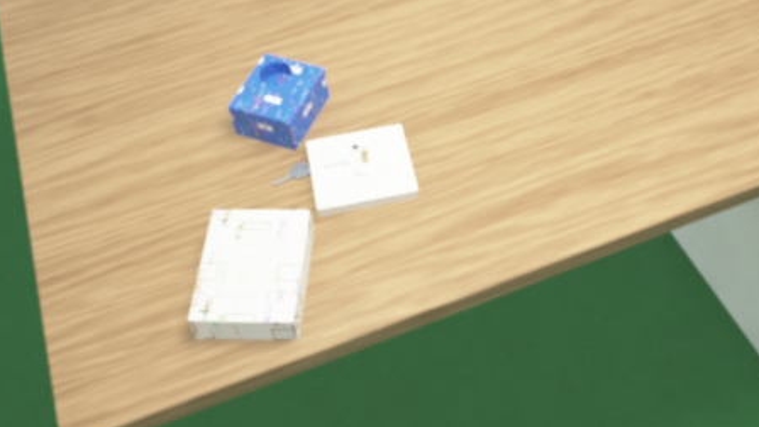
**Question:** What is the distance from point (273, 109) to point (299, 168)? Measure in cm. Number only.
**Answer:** 7.5

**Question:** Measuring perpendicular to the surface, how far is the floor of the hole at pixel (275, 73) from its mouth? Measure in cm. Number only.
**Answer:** 1.9

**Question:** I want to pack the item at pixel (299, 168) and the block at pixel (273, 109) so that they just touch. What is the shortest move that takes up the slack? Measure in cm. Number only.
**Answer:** 2.2

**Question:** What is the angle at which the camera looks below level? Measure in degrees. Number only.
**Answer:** 53

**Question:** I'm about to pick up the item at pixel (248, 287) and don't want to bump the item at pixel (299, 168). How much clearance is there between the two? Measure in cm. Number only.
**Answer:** 6.0

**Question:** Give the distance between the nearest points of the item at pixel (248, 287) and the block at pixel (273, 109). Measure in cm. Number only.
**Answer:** 11.4

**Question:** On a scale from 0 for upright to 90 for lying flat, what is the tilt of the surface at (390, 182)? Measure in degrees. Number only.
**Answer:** 90

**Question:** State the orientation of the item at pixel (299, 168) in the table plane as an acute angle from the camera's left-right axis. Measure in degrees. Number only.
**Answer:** 31

